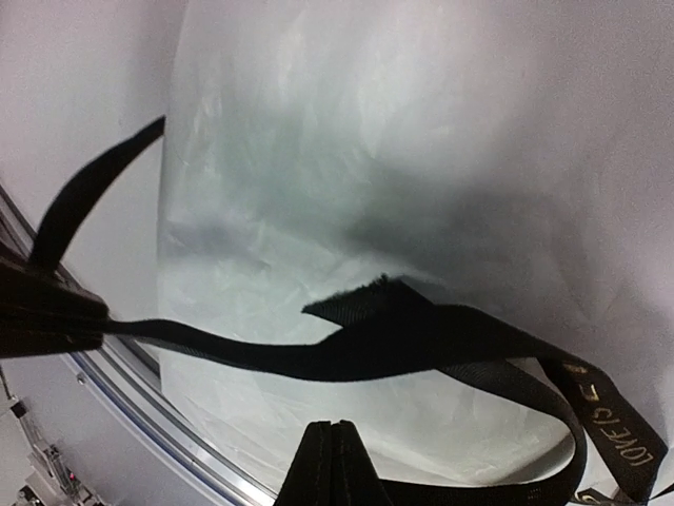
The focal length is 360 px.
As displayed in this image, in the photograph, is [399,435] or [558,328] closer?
[558,328]

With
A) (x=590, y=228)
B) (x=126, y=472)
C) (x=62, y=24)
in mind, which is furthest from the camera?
(x=126, y=472)

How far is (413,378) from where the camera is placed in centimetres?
10.6

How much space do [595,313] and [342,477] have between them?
0.073 meters

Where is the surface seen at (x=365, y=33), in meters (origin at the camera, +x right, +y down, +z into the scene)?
(0.007, -0.044, 0.063)

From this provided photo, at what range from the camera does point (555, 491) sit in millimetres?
90

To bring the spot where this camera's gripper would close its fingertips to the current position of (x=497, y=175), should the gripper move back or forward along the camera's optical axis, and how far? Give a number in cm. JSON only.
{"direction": "back", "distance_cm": 2.5}

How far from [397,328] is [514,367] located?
3.7cm

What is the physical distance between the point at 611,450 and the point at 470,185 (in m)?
0.103

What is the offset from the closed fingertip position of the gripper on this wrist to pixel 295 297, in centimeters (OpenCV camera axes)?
(-1.2, -3.8, 1.1)

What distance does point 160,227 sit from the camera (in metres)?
0.110

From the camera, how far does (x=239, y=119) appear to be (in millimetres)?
83

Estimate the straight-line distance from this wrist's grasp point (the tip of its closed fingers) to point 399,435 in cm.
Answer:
3.3

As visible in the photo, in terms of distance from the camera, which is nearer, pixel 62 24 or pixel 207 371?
pixel 207 371

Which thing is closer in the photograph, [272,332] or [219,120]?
[219,120]

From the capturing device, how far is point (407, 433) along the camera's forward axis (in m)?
0.114

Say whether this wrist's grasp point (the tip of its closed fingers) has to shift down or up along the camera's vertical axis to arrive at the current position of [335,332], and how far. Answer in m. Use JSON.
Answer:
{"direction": "up", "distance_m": 0.029}

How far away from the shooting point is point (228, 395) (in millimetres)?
135

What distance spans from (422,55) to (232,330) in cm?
10.0

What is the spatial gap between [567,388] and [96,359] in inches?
11.48

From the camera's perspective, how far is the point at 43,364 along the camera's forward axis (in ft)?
1.023

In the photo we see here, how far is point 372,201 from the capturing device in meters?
0.082

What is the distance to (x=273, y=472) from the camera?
14.4cm

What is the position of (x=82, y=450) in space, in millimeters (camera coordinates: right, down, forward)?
(-341, 272, 370)

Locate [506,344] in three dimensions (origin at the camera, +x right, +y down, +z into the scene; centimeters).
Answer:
(4.5, 2.3, 8.3)

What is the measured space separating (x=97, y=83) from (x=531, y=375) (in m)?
0.242

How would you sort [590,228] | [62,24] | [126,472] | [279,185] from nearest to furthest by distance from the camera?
[590,228]
[279,185]
[62,24]
[126,472]
